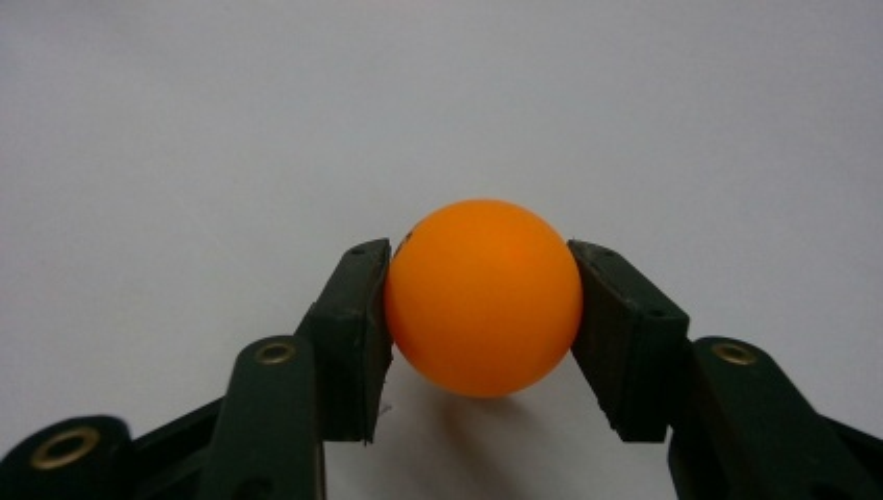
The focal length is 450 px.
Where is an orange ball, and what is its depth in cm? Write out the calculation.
Position in the image: (482, 292)
Edge pixels: (414, 367), (551, 230)
Size in the image = sqrt((551 - 414)^2 + (367 - 230)^2) = 194 px
Real size ≈ 3.4 cm
Distance = focal length * real size / size in the image = 450 * 3.4 / 194 = 7.9 cm
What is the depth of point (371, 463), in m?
0.113
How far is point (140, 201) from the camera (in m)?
0.151
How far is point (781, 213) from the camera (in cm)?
17.0
